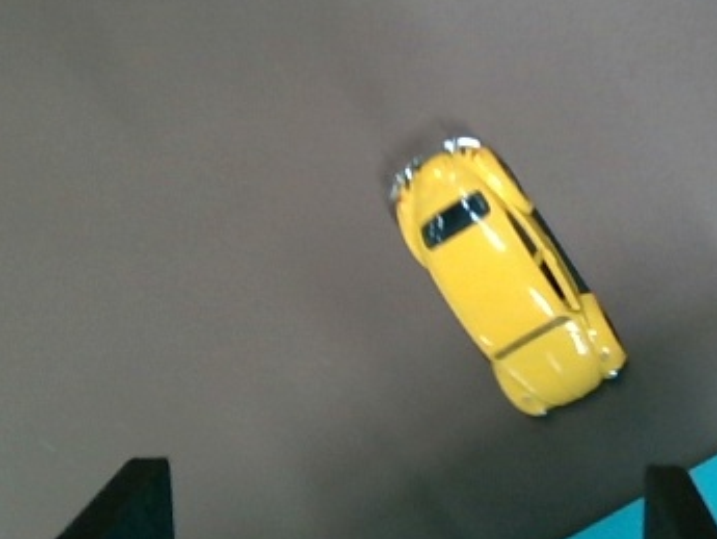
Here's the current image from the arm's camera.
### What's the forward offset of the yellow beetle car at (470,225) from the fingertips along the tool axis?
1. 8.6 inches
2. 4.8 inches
2.

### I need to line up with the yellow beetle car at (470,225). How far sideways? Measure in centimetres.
right by 1.3 centimetres

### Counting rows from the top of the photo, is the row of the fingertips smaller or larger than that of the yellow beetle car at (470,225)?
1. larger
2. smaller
1.

